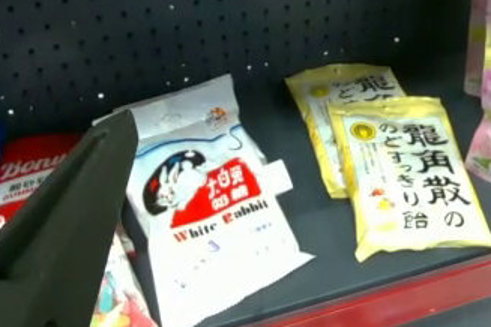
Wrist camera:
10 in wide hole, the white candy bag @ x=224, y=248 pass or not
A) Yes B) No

A

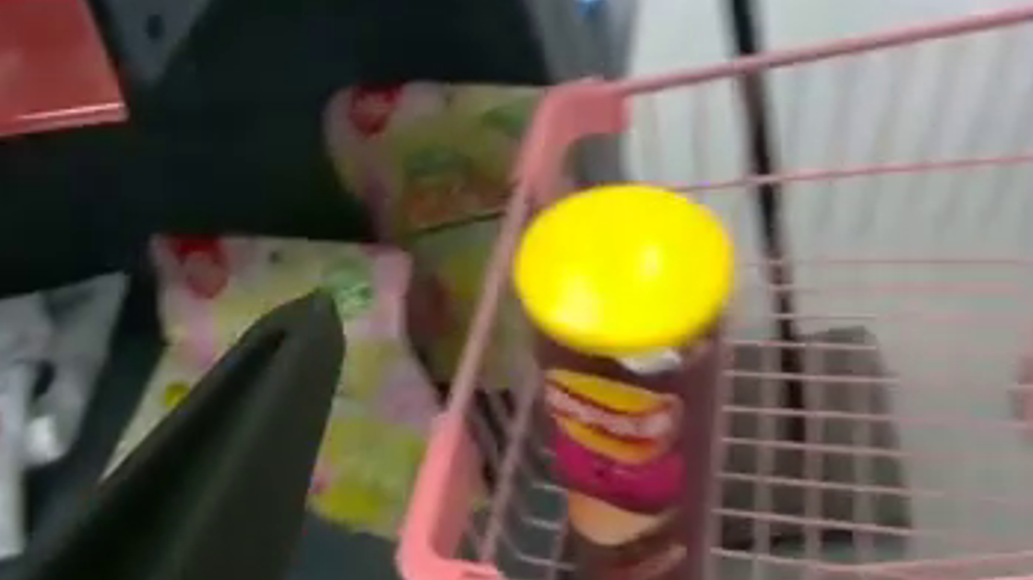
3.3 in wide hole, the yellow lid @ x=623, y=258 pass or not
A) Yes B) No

A

